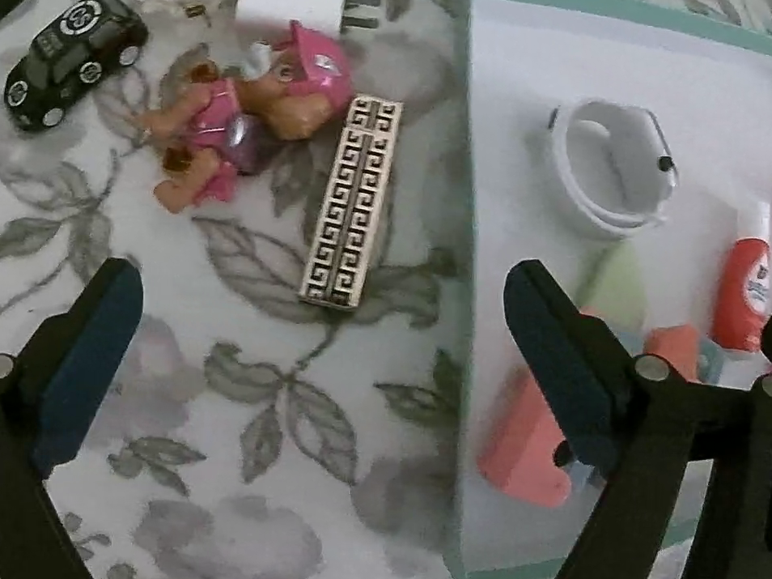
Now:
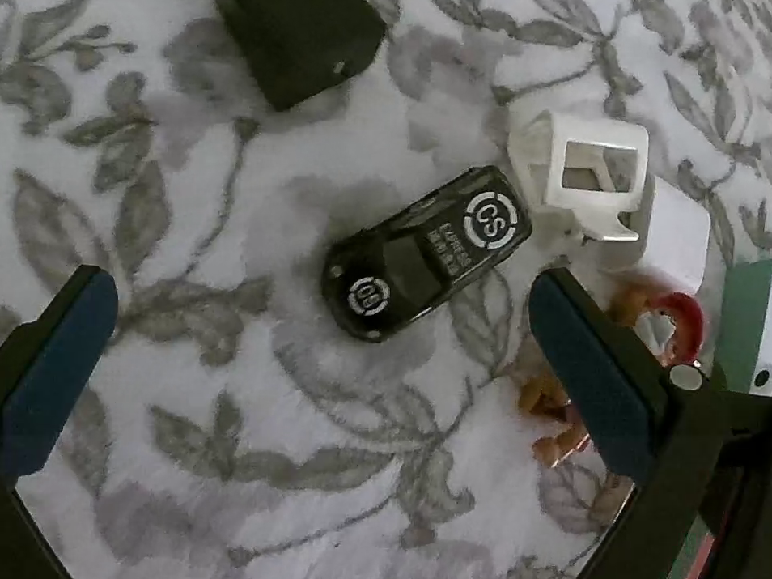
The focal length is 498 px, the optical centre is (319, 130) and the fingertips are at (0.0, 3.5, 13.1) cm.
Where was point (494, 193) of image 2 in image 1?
[85, 1]
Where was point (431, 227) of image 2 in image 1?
[40, 34]
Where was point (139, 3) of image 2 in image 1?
out of view
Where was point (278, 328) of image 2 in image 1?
out of view
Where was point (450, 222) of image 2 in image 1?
[52, 27]
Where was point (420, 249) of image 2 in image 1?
[35, 50]
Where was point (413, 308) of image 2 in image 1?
[47, 94]
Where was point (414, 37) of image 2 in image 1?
out of view
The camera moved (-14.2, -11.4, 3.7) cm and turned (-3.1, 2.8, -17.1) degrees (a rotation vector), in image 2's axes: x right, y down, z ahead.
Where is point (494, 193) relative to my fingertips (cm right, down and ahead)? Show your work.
In image 1: (85, 1)
Lens distortion: too large to triangulate
Depth by eye ≈ 14.7 cm
Right of the camera ≈ 5.4 cm
Down from the camera ≈ 1.9 cm
From the fingertips = (right, down, depth) − fingertips = (5.4, 1.9, 14.7) − (0.0, 3.5, 13.1) = (5.4, -1.6, 1.6) cm
Would closing now pinch that exact spot? no
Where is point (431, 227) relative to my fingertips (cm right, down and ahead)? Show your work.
In image 1: (40, 34)
Lens distortion: too large to triangulate
Depth by eye ≈ 14.0 cm
Right of the camera = (x − centre x) × depth ÷ focal length = (431 − 319) × 14.0 ÷ 498 = 3.1 cm
Down from the camera = (y − centre y) × depth ÷ focal length = (227 − 130) × 14.0 ÷ 498 = 2.7 cm
From the fingertips = (right, down, depth) − fingertips = (3.1, 2.7, 14.0) − (0.0, 3.5, 13.1) = (3.1, -0.8, 0.9) cm
Would closing now pinch that exact spot? maybe
